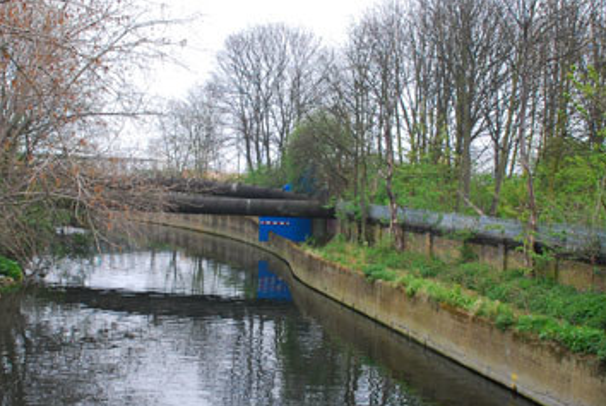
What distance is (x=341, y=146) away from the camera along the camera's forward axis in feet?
99.6

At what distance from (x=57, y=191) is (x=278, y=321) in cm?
1477

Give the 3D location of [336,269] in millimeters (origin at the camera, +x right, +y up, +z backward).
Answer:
(1192, -2376, -25825)

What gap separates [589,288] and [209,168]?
44425mm

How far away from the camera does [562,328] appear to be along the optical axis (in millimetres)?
12339

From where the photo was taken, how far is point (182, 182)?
25549mm

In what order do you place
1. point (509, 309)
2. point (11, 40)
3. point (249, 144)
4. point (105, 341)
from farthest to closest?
point (249, 144)
point (105, 341)
point (509, 309)
point (11, 40)

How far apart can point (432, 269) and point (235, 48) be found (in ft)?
126

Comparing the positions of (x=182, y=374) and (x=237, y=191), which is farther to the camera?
(x=237, y=191)

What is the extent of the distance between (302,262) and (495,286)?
15615mm

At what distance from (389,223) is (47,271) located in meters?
13.0

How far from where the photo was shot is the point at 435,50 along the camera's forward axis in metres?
28.2

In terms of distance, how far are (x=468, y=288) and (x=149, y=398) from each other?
843 cm

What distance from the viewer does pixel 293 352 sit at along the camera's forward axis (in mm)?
17255

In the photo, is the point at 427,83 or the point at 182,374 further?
the point at 427,83

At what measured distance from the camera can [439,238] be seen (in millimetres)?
22633

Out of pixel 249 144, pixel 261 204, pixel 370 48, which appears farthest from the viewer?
pixel 249 144

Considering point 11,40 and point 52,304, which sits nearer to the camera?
point 11,40

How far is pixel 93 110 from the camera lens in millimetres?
8937

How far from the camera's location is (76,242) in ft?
98.0

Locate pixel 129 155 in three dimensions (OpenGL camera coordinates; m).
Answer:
(-3.70, 1.02, -15.61)

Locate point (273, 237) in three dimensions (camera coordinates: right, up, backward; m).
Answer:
(-1.77, -2.03, -43.11)

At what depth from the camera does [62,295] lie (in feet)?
77.6
